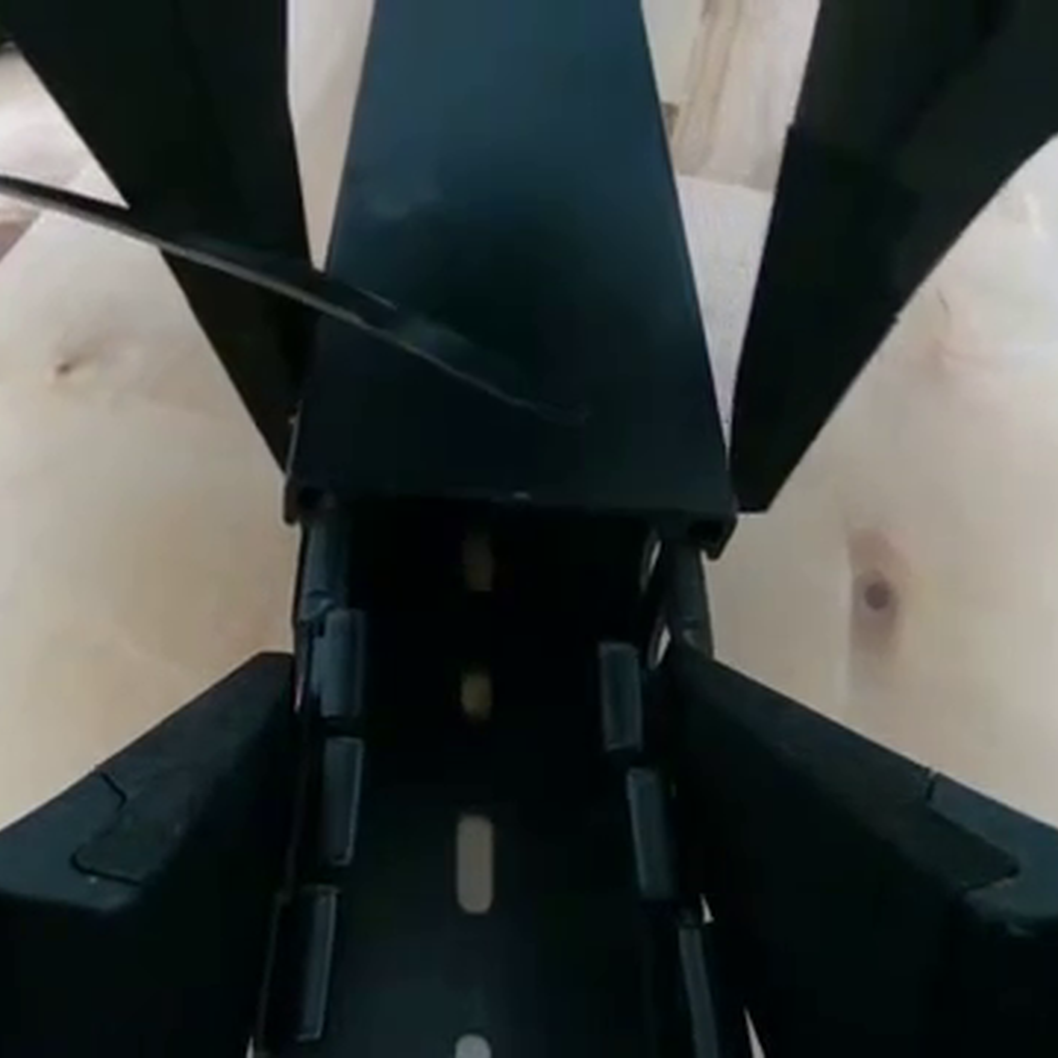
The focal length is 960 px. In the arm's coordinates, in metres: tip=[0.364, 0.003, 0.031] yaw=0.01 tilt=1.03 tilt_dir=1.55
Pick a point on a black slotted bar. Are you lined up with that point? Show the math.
Black slotted bar: at (471, 853)
Where the gripper would land if it went straight down: (491, 704)
Error right in the picture ~ -0.004 m
Error up in the picture ~ -0.020 m
Picture right, in the arm's axes = (cos(yaw), sin(yaw)) = (cos(0.01), sin(0.01)) = (1.000, 0.010)
Picture up, in the arm's axes = (-sin(yaw), cos(yaw)) = (-0.010, 1.000)
Move = error right * picture right + error up * picture up = -0.004 * (1.000, 0.010) + (-0.020) * (-0.010, 1.000) = (-0.004, -0.020) m
New position = tip + move = (0.364, 0.003) + (-0.004, -0.020) = (0.360, -0.017) m
Length of the move = sqrt((-0.004)**2 + (-0.020)**2) = 0.02040 m
Lined up (within 0.02 m)? 0.02040 >= 0.02, so no
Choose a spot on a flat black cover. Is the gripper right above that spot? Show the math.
Flat black cover: at (501, 265)
Where the gripper would land if it went straight down: (491, 704)
Error right in the picture ~ 0.001 m
Error up in the picture ~ 0.050 m
Picture right, in the arm's axes = (cos(yaw), sin(yaw)) = (cos(0.01), sin(0.01)) = (1.000, 0.010)
Picture up, in the arm's axes = (-sin(yaw), cos(yaw)) = (-0.010, 1.000)
Move = error right * picture right + error up * picture up = 0.001 * (1.000, 0.010) + 0.050 * (-0.010, 1.000) = (0.001, 0.050) m
New position = tip + move = (0.364, 0.003) + (0.001, 0.050) = (0.365, 0.053) m
Length of the move = sqrt(0.001**2 + 0.050**2) = 0.050 m
Lined up (within 0.02 m)? 0.050 >= 0.02, so no
